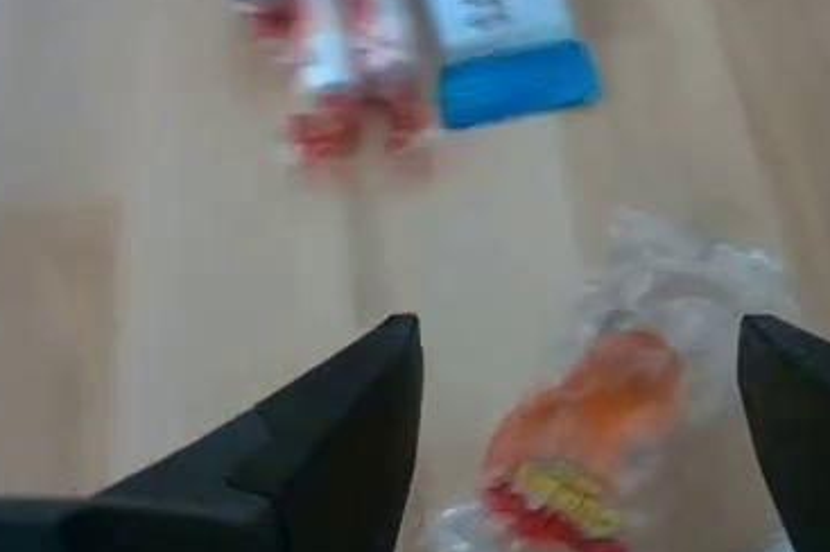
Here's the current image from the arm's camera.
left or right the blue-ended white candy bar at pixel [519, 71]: Left
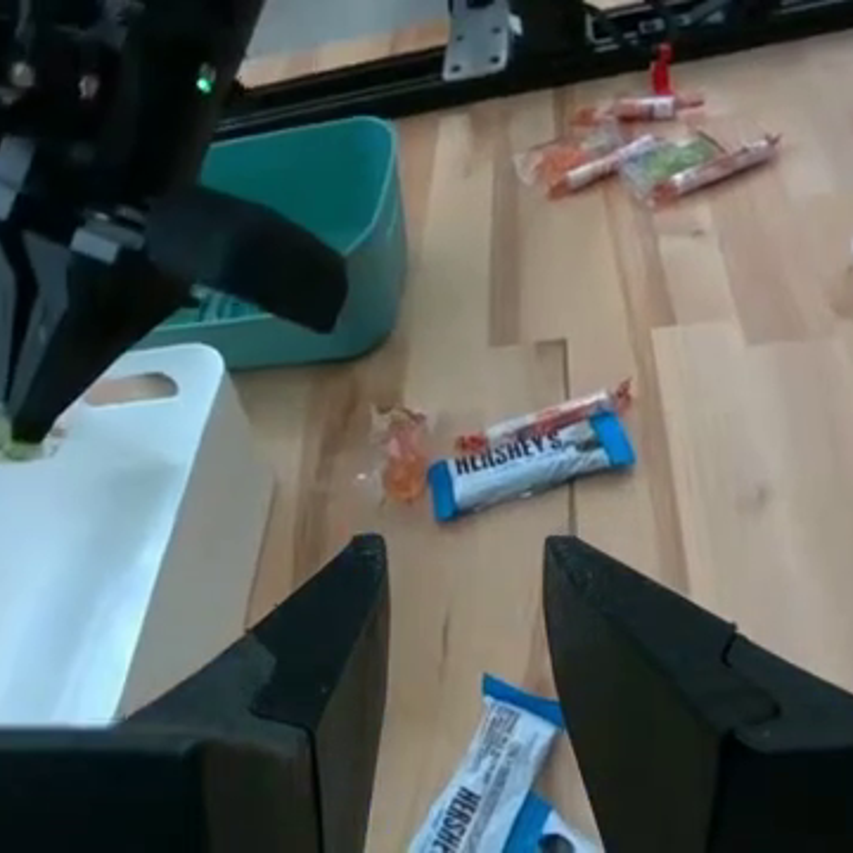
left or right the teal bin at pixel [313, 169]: Left
